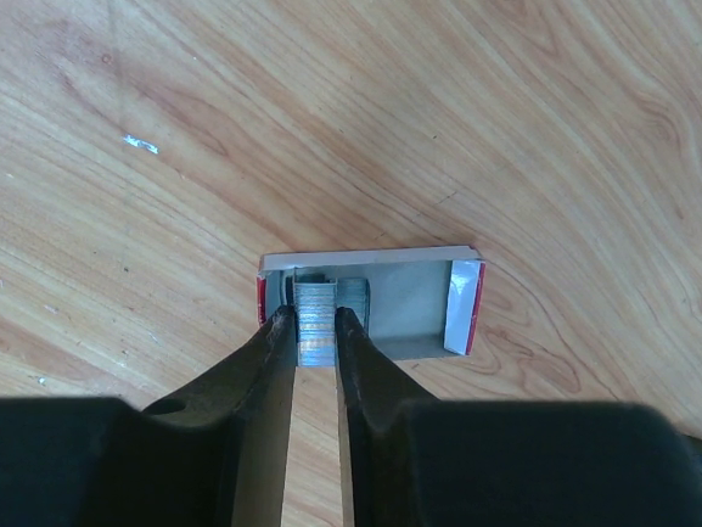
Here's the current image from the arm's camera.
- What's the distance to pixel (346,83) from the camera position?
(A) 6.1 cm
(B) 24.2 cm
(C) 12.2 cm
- (C) 12.2 cm
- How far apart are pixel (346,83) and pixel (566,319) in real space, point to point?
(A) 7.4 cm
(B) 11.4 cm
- (B) 11.4 cm
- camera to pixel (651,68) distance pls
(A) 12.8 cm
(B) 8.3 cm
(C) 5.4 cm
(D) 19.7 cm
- (A) 12.8 cm
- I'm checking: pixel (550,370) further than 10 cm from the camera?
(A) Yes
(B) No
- (A) Yes
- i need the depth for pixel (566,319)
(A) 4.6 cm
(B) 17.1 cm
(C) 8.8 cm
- (B) 17.1 cm
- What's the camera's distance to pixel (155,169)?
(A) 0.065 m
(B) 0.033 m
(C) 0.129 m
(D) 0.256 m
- (C) 0.129 m
